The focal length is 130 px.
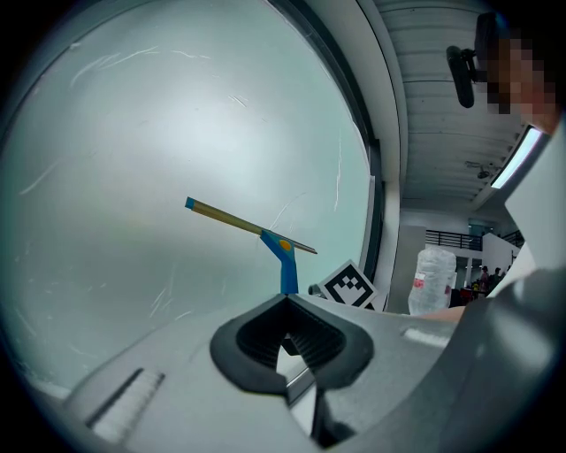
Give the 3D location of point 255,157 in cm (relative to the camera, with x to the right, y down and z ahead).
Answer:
(-5.1, -12.3, 21.7)

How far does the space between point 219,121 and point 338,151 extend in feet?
1.613

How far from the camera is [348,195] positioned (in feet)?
2.026

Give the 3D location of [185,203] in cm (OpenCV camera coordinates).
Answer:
(-12.6, -3.2, 14.7)

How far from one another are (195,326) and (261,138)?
0.338 metres

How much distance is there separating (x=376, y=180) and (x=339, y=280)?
4.637 ft

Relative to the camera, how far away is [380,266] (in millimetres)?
1654

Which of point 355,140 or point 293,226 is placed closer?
point 293,226

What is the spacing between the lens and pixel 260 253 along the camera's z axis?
0.816 ft

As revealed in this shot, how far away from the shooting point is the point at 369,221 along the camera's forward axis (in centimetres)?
110.0

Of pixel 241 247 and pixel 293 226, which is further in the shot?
pixel 293 226

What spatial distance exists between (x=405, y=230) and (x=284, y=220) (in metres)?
2.186

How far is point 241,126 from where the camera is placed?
0.187 meters

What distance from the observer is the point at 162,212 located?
0.127 metres

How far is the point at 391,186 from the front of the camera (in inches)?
72.05

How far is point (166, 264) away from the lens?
0.134 meters

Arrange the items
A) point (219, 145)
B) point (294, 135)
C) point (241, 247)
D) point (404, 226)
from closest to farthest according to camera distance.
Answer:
1. point (219, 145)
2. point (241, 247)
3. point (294, 135)
4. point (404, 226)

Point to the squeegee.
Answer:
(285, 257)
